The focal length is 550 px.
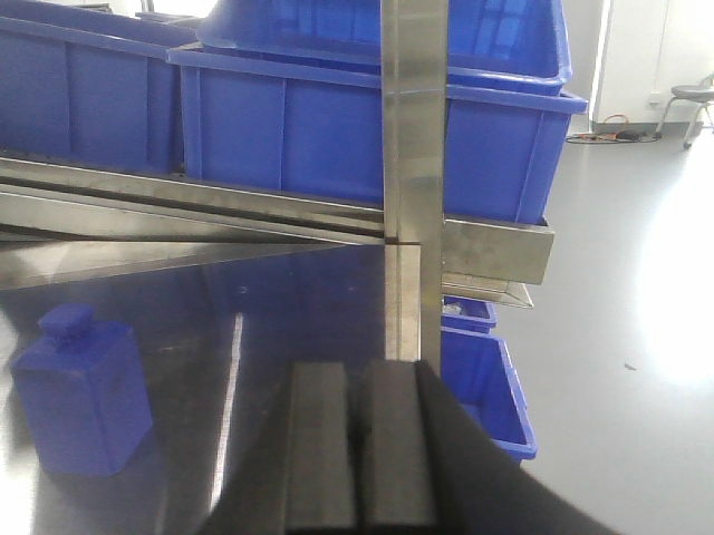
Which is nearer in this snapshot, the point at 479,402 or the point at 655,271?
the point at 479,402

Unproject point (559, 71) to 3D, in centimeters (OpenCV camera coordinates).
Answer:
(22.7, -19.7, 62.4)

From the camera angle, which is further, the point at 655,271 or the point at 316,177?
the point at 655,271

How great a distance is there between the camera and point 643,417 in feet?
4.603

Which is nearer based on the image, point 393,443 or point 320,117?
point 393,443

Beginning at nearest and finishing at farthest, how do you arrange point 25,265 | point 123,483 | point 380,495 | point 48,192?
point 380,495, point 123,483, point 25,265, point 48,192

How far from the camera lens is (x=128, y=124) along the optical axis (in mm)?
726

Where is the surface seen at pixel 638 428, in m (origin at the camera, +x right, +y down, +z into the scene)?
(0.688, 0.441, 1.364)

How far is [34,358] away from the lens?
0.285 metres

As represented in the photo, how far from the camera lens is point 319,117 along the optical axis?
2.112 ft

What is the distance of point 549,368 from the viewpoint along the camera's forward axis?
5.290 ft

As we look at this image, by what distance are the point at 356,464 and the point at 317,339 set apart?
1.149ft

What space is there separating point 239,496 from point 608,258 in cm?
249.8

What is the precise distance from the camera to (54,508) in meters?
0.283

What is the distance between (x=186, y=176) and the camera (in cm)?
68.9

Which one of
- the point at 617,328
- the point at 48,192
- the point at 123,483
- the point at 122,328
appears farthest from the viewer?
the point at 617,328

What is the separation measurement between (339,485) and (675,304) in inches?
85.47

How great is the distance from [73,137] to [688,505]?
1.315 metres

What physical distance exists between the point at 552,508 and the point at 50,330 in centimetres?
28.3

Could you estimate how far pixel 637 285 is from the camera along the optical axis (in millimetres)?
2086

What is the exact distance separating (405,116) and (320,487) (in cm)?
51.1

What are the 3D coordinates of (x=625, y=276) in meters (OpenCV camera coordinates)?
(1.039, 0.111, 2.160)

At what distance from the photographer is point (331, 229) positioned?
25.97 inches
